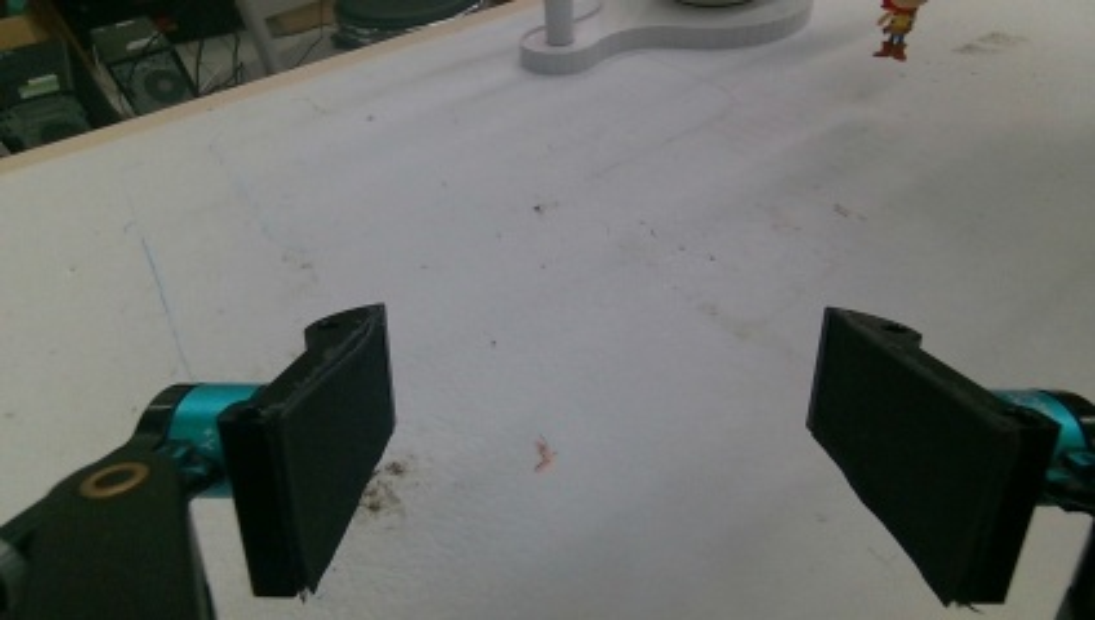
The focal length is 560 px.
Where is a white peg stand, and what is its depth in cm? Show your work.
Pixel: (595, 29)
Endpoints: (522, 37), (783, 37)
Apparent size = 783 - 522 = 261 px
Actual size ≈ 19.0 cm
Distance from the camera = focal length * actual size / apparent size = 560 * 19.0 / 261 = 40.8 cm
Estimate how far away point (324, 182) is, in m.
0.315
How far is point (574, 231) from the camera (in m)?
0.271
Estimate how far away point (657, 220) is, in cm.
27.2
